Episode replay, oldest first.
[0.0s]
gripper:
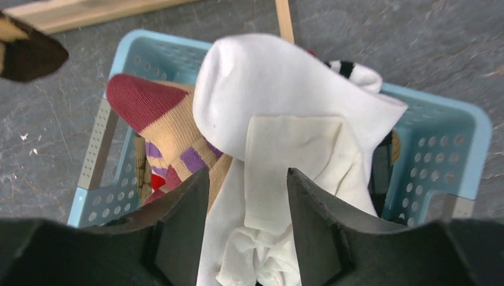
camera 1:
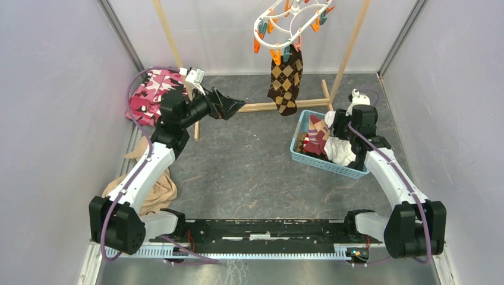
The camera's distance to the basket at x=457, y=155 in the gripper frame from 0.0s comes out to 18.9 centimeters.
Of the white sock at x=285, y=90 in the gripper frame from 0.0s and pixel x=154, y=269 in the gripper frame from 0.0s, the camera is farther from the white sock at x=285, y=90 in the gripper frame from 0.0s.
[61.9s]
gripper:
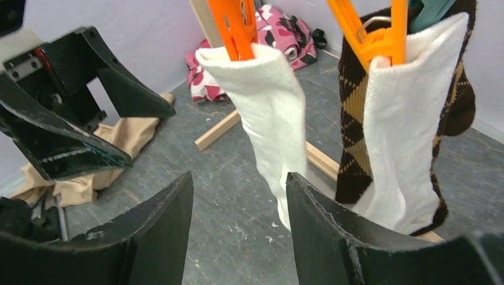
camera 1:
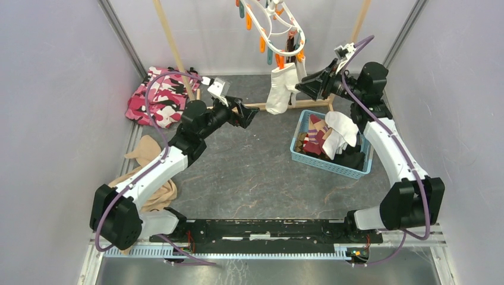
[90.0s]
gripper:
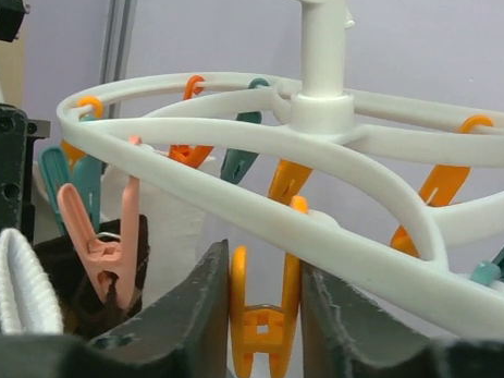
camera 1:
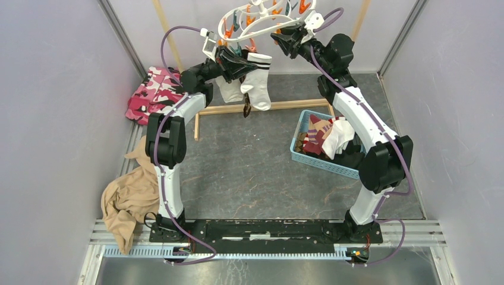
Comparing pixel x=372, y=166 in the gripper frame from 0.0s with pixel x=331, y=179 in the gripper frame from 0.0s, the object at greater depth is pixel x=372, y=166 in the gripper frame from 0.0s.
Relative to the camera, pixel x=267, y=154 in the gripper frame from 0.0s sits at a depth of 17.0 centimeters.
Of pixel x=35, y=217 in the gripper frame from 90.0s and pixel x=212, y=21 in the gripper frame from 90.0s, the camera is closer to pixel x=35, y=217 in the gripper frame from 90.0s.
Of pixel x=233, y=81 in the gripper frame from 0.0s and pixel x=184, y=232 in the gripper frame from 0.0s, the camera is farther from pixel x=233, y=81 in the gripper frame from 0.0s.
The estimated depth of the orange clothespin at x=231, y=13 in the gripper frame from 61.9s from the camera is 15.2 centimeters.
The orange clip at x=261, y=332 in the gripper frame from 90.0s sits 12.8 centimeters from the camera.
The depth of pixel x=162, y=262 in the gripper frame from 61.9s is 9.2 centimeters.
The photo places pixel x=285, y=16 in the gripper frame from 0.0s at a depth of 26.3 centimeters.
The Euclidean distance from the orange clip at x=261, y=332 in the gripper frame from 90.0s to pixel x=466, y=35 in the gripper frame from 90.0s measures 35.2 centimeters.
